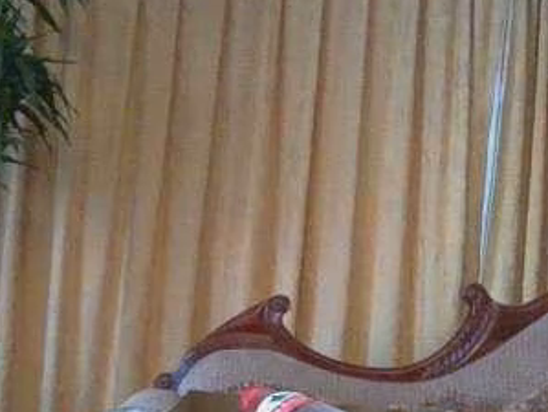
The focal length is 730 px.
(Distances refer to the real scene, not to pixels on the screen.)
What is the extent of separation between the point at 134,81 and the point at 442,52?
1.121 meters

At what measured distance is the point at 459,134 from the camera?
2.639 metres

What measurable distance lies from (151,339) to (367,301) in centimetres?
80.3

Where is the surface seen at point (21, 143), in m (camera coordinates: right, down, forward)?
(-0.919, -0.226, 2.577)

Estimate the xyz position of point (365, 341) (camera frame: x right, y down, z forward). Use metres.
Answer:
(0.330, 0.495, 2.620)

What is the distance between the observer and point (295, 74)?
2686 mm

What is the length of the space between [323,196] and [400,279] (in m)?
0.403

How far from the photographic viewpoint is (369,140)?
2660mm

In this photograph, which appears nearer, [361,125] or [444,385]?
[444,385]

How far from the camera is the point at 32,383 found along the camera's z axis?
257.1 cm

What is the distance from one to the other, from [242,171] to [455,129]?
2.518 ft

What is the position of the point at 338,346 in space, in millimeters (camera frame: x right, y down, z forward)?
(229, 509, 2583)

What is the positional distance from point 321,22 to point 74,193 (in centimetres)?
110.2

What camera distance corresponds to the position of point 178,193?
2.650m

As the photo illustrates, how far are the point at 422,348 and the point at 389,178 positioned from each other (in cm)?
61.7

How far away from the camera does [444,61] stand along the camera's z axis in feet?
8.807

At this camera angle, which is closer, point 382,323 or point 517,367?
point 517,367

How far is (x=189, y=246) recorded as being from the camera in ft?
8.630

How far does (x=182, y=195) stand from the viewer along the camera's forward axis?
264.9cm

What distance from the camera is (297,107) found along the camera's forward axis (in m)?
2.672
